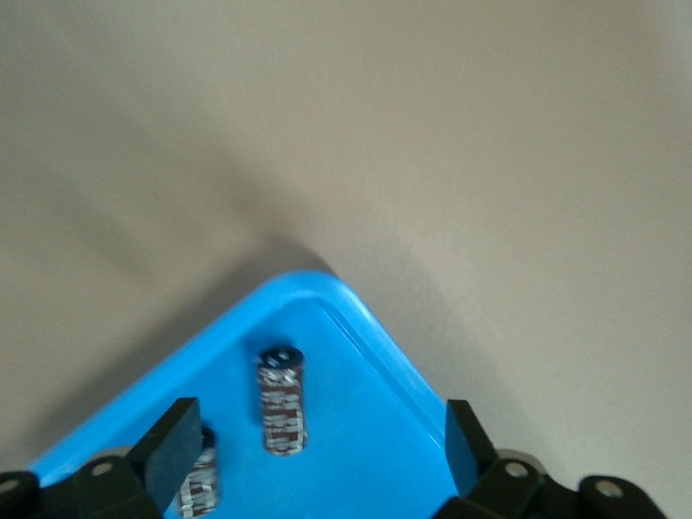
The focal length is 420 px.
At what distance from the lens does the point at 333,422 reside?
286 millimetres

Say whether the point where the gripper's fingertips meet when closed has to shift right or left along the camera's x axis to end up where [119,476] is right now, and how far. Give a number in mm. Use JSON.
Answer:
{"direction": "left", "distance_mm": 46}

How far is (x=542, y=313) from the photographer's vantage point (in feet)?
0.97

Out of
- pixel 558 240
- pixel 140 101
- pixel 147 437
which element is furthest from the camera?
pixel 558 240

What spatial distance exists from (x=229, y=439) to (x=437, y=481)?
160mm

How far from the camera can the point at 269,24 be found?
0.22 meters

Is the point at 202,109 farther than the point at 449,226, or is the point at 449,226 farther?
the point at 449,226

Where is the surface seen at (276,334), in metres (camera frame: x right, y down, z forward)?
(-0.046, 0.044, 0.261)

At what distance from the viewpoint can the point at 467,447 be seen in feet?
0.39

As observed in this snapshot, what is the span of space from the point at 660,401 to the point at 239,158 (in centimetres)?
37.5

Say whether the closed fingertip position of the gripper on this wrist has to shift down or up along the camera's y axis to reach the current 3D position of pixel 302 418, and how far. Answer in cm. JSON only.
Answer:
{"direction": "down", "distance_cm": 3.4}

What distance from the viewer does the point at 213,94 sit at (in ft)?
0.73

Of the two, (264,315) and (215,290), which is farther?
(215,290)

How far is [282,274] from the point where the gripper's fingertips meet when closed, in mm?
111

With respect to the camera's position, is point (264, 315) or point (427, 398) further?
point (427, 398)

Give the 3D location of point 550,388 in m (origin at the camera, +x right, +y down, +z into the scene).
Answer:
(0.153, 0.095, 0.316)

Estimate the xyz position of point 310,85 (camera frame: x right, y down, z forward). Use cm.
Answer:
(-2.1, -9.8, 22.9)

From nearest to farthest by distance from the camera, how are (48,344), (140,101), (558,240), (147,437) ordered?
(147,437) < (140,101) < (48,344) < (558,240)

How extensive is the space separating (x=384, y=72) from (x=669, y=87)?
0.617 feet

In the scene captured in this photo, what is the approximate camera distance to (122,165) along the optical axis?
0.732ft

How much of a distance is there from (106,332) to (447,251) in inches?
8.39

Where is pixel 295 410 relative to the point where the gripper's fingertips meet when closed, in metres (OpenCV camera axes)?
(-0.023, 0.027, 0.092)

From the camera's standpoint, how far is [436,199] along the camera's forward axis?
25.9 cm

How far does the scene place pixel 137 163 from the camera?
0.22 metres

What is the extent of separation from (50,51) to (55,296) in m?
0.13

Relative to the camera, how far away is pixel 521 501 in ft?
0.30

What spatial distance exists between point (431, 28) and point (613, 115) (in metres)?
0.13
